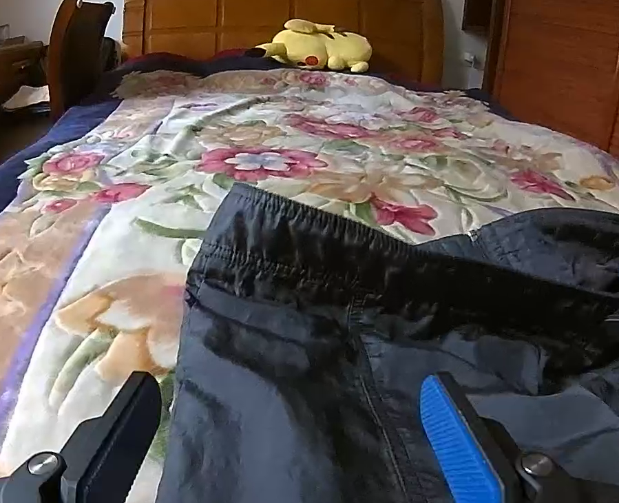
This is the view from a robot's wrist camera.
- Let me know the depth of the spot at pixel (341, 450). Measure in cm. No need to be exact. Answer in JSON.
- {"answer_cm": 16}
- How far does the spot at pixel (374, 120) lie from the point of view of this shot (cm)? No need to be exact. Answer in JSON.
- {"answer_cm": 110}
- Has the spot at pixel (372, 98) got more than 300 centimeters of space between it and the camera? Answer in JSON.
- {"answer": false}
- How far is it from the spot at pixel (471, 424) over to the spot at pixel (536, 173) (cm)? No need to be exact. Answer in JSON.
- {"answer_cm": 83}
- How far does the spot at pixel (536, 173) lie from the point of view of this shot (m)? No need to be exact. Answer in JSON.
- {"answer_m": 0.77}
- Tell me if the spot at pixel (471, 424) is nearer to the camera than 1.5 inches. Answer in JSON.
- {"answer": false}
